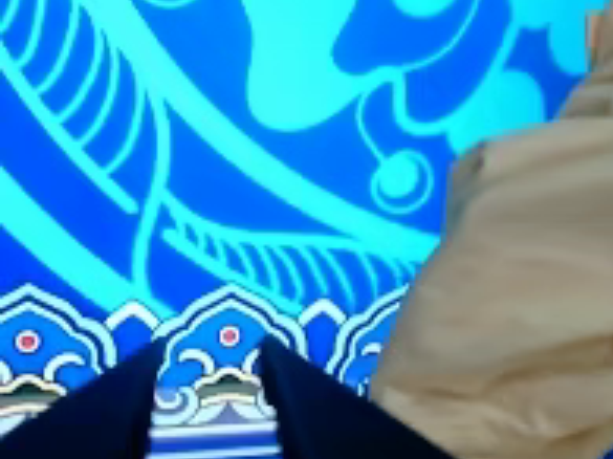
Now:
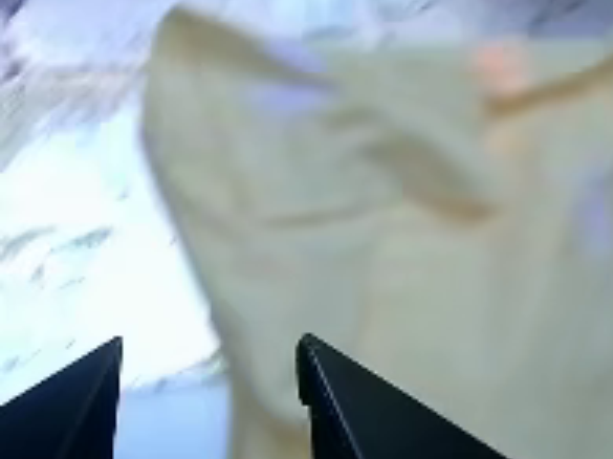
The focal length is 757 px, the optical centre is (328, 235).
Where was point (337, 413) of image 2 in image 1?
on the gripper
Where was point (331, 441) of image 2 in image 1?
on the gripper
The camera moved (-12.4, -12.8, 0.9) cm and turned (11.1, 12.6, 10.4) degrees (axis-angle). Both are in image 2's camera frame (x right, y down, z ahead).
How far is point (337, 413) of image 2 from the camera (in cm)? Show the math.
Same point in image 1: it moves with the camera, so can't triangulate
Estimated depth ≈ 12.9 cm
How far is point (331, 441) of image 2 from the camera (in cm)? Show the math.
Same point in image 1: it moves with the camera, so can't triangulate
Estimated depth ≈ 13.6 cm
